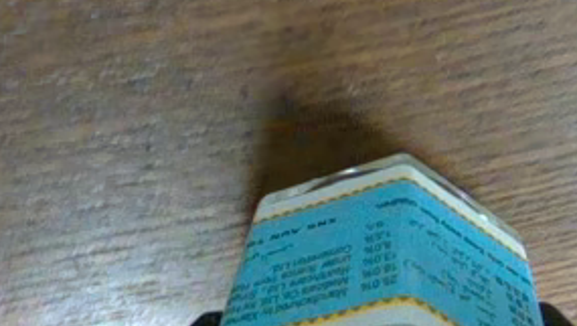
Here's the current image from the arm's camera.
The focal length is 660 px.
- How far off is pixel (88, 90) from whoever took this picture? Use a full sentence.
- The range from the camera to pixel (88, 90) is 0.104 m.
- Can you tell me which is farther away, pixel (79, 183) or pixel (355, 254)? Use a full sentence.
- Checking pixel (79, 183) against pixel (355, 254), the farther from the camera turns out to be pixel (79, 183).
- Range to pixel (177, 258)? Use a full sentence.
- Looking through the camera, pixel (177, 258) is about 0.115 m away.
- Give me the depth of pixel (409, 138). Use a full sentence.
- Looking through the camera, pixel (409, 138) is about 0.101 m away.
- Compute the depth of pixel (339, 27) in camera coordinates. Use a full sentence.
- By my estimate, pixel (339, 27) is 0.095 m from the camera.
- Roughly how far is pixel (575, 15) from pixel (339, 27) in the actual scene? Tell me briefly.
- Straight-line distance, pixel (575, 15) to pixel (339, 27): 0.035 m.
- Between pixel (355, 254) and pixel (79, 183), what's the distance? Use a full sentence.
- A straight line from pixel (355, 254) to pixel (79, 183) would be 0.051 m long.
